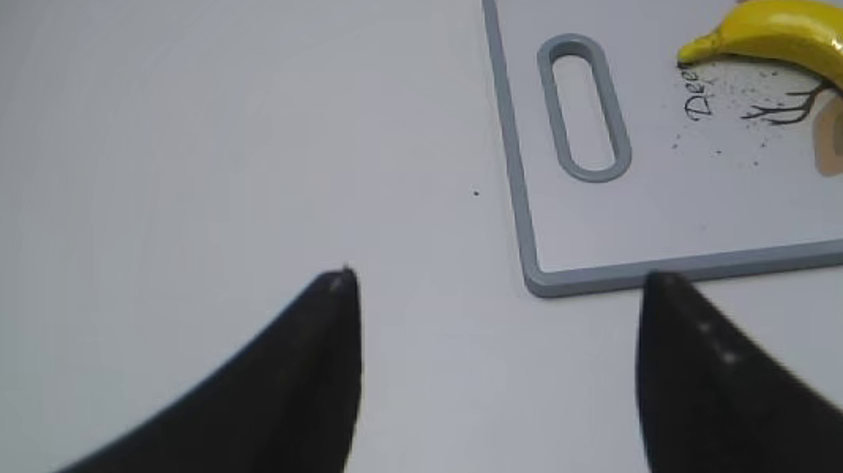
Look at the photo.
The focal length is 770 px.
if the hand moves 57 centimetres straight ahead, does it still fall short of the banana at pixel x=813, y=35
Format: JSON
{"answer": false}
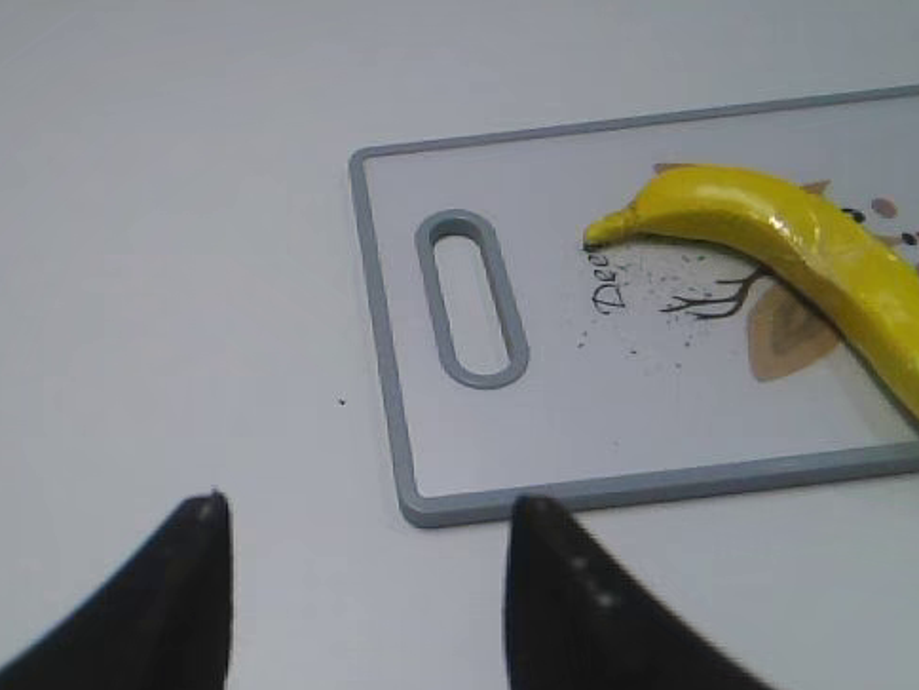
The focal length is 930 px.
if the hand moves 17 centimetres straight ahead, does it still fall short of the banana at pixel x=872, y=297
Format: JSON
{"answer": true}
